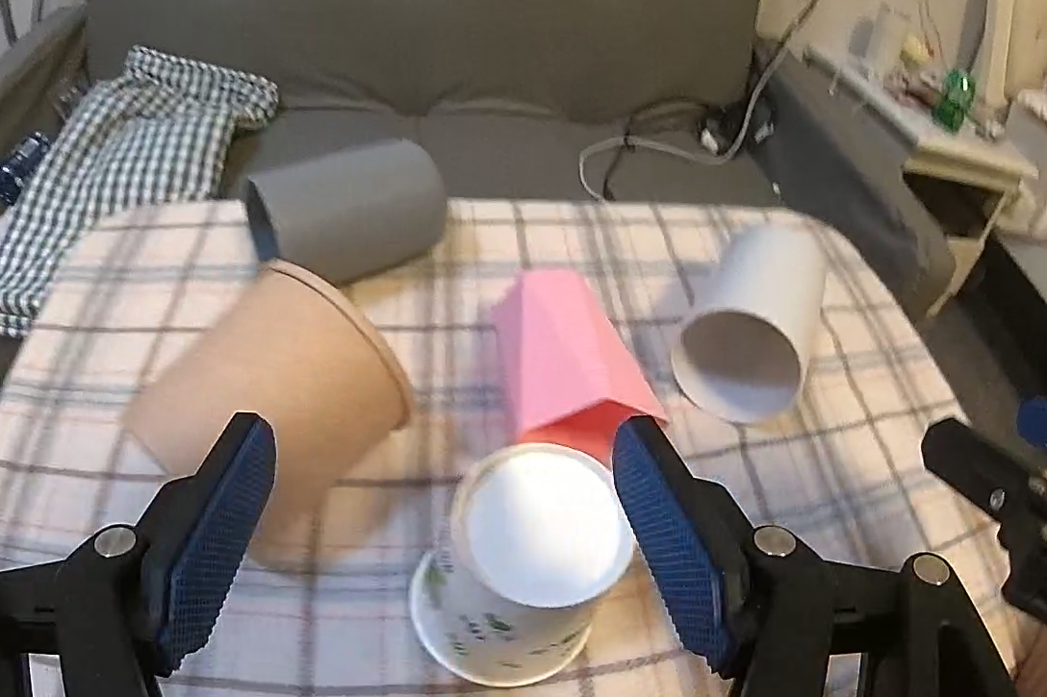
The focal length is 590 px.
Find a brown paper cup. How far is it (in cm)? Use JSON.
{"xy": [295, 357], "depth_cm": 19.6}
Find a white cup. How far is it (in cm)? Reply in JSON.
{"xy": [536, 538], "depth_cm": 15.1}
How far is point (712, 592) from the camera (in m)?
0.065
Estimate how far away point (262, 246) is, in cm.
33.5
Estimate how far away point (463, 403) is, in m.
0.280
